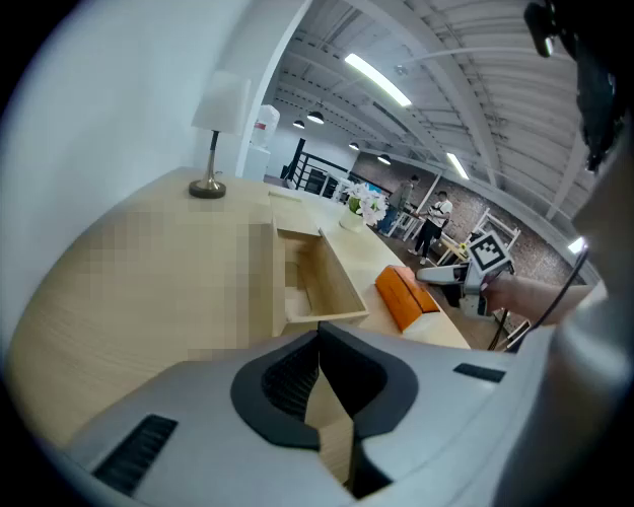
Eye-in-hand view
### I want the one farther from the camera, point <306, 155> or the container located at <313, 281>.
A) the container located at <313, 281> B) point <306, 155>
B)

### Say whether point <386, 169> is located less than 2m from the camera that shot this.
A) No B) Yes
A)

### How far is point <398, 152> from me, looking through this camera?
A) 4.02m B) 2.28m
A)

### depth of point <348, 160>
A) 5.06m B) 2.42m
A)

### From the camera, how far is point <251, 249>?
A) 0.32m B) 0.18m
A)

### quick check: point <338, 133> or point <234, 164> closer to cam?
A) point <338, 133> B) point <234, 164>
B)

